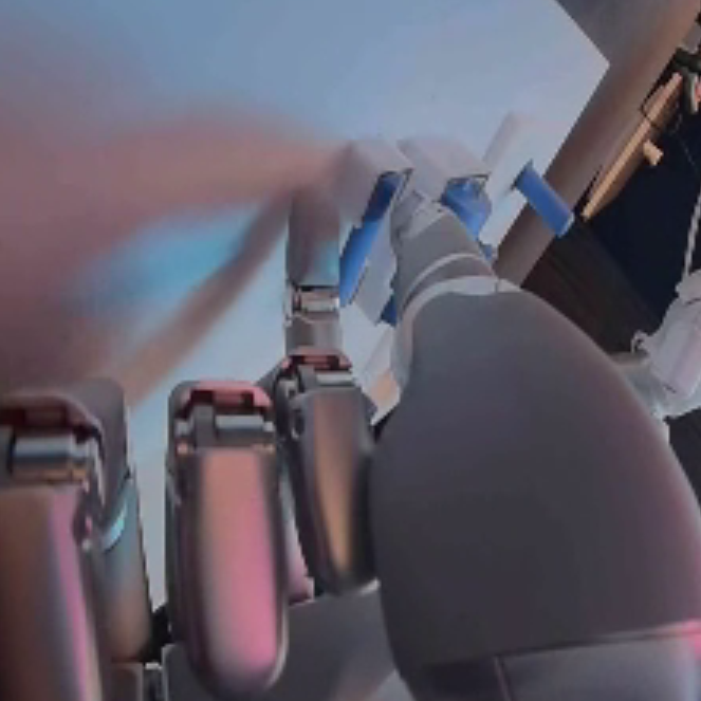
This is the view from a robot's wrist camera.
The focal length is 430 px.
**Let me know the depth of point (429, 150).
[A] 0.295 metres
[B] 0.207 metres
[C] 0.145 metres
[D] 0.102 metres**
[C]

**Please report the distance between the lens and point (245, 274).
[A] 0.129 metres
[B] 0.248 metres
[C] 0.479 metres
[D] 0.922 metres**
[A]

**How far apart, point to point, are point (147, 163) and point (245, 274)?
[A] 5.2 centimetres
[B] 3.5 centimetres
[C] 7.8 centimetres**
[A]

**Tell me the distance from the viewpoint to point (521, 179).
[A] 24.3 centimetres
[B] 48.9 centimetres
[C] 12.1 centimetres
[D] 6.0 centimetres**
[A]

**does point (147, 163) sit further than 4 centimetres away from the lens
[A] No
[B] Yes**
[B]

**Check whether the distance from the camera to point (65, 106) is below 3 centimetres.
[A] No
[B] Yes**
[A]

